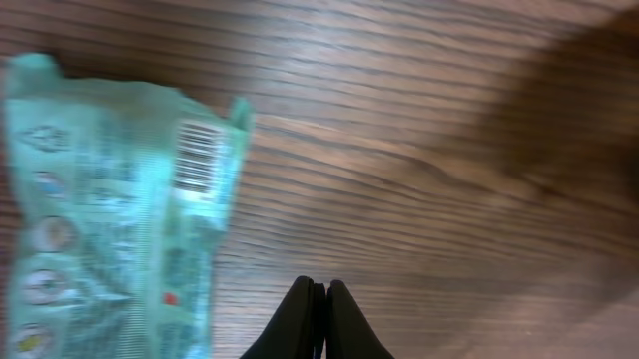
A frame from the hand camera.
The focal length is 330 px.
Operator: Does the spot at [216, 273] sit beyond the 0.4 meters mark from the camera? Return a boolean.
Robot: False
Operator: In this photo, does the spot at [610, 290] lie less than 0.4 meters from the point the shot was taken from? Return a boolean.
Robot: True
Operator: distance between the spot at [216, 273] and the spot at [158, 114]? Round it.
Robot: Around 0.08 meters.
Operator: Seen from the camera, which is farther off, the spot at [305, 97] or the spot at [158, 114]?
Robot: The spot at [305, 97].
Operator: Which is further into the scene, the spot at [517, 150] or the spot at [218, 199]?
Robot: The spot at [517, 150].
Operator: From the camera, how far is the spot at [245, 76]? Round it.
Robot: Around 0.13 meters.
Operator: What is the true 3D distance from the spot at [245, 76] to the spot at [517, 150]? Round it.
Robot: Around 0.15 meters.
